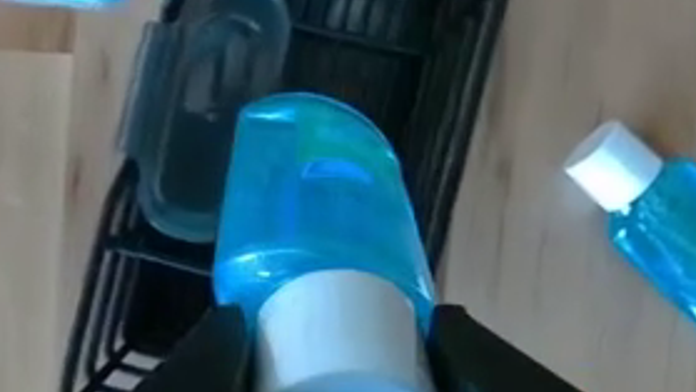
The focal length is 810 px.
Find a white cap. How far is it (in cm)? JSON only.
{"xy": [612, 163], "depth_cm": 25.3}
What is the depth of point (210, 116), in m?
0.191
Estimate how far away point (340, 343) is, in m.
0.091
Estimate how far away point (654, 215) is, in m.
0.253
